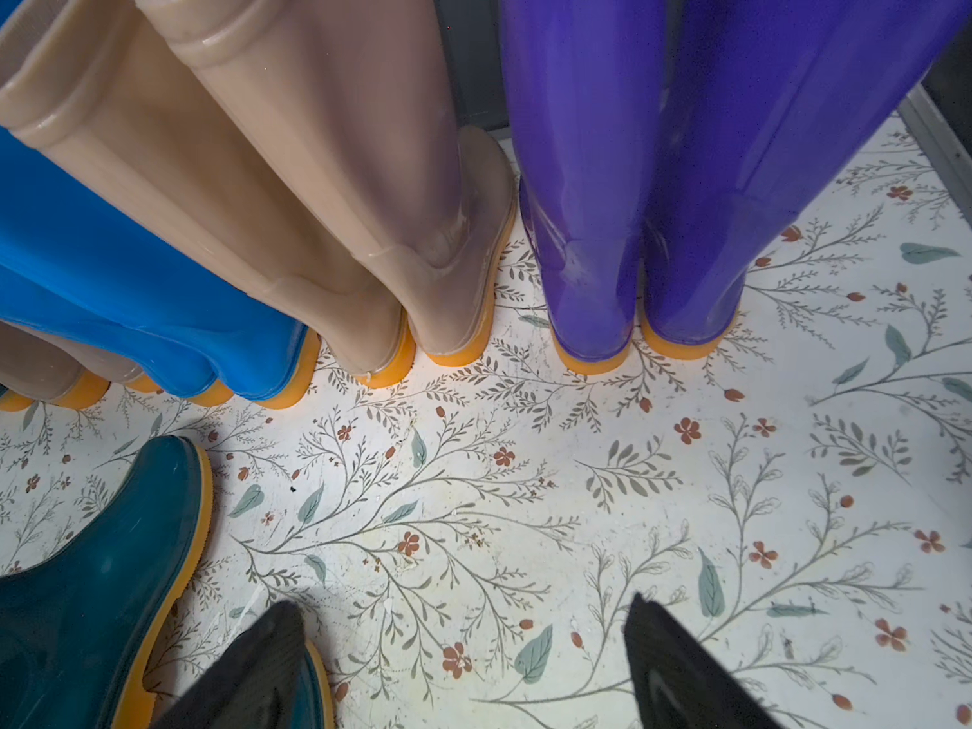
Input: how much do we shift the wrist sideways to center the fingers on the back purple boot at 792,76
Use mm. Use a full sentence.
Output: Compared with the fingertips, the back purple boot at 792,76 sits off to the side by 101 mm right.
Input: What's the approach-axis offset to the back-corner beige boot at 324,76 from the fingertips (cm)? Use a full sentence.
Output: In the pointing direction, the distance still to close between the jaws and the back-corner beige boot at 324,76 is 12.9 cm.
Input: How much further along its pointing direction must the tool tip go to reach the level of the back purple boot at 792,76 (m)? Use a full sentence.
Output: Depth-wise, along the approach, the back purple boot at 792,76 lies in front of the fingers by 0.100 m.
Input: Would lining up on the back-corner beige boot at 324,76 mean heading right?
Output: nope
